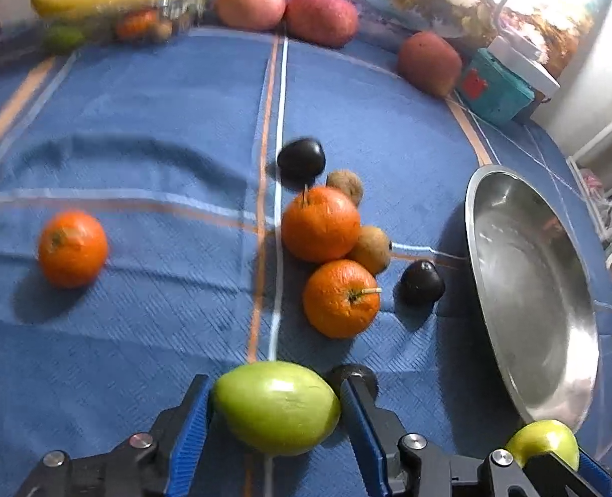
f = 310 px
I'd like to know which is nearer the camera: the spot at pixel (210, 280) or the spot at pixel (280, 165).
the spot at pixel (210, 280)
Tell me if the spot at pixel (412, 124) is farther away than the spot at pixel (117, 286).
yes
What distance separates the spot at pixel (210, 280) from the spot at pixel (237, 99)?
14.2 cm
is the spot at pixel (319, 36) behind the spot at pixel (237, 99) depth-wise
yes
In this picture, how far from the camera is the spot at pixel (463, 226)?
22.0 cm
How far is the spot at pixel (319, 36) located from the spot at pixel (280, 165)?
20.4 cm
